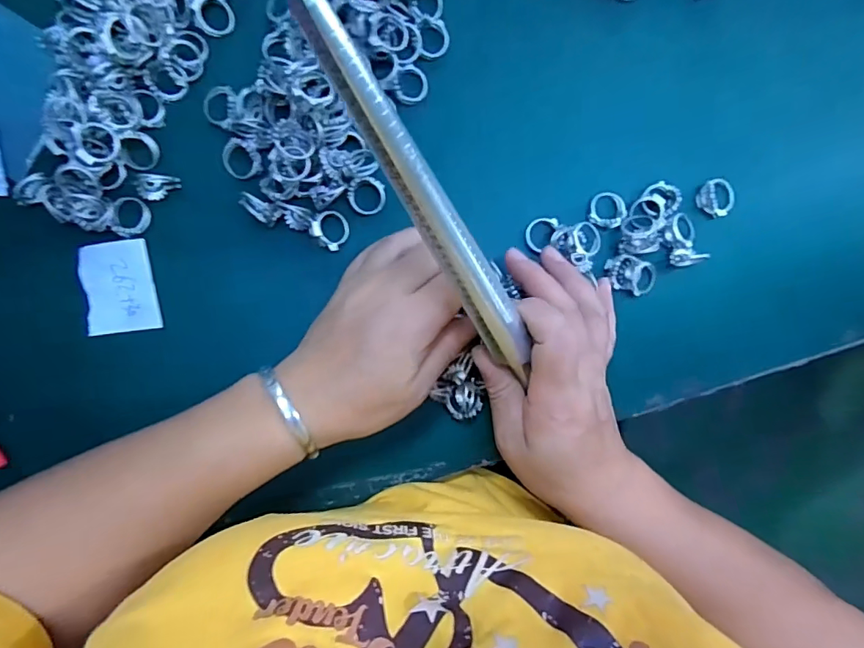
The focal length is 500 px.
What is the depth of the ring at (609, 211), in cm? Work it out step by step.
Opposite edges: (588, 211), (627, 211)
Real span ≈ 2.5 cm
Apparent span = 627 - 588 = 39 px
Depth = focal length * real span / apparent span = 500 * 2.5 / 39 = 32.1 cm
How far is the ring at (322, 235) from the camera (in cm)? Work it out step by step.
Opposite edges: (316, 215), (344, 243)
Real span ≈ 2.3 cm
Apparent span = sqrt((344 - 316)^2 + (243 - 215)^2) = 40 px
Depth = focal length * real span / apparent span = 500 * 2.3 / 40 = 28.8 cm
